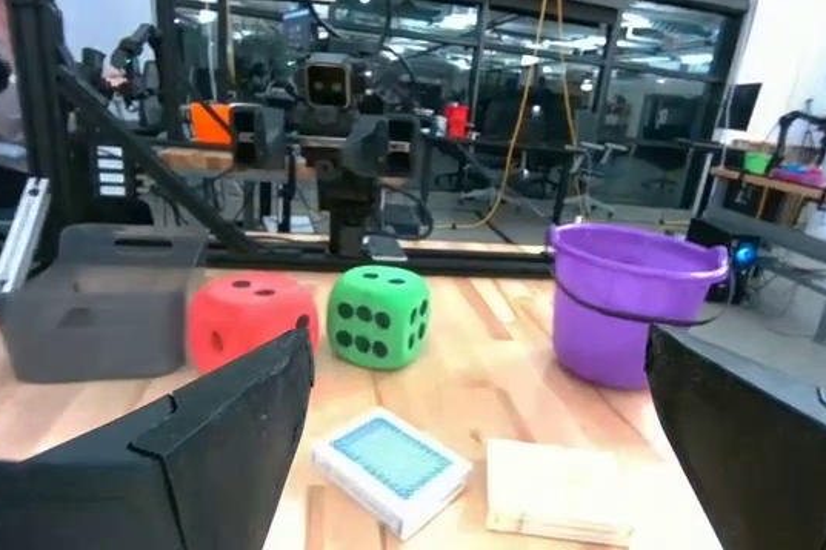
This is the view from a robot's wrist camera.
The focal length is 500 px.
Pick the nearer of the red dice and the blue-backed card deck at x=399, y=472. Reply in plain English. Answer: The nearer one is the blue-backed card deck.
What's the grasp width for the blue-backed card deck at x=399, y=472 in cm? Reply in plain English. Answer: Close to 6.5 cm.
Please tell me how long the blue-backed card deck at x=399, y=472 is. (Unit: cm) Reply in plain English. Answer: I'd put the blue-backed card deck at x=399, y=472 at 9.1 cm.
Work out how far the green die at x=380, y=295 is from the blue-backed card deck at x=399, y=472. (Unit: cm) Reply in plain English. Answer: Estimated: 16.7 cm.
